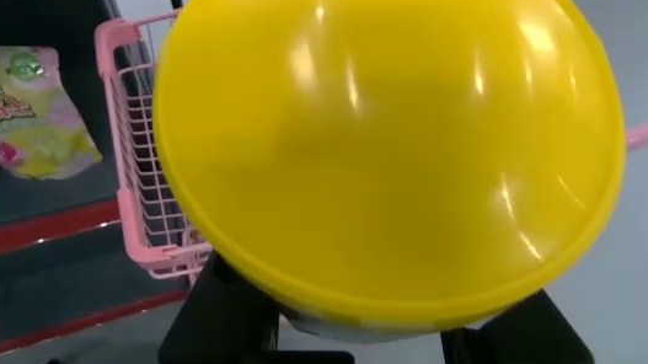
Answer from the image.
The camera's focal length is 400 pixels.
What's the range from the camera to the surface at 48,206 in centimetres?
59.5 cm

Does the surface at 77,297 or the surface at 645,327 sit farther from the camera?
the surface at 645,327

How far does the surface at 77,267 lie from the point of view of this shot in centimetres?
92.9 cm

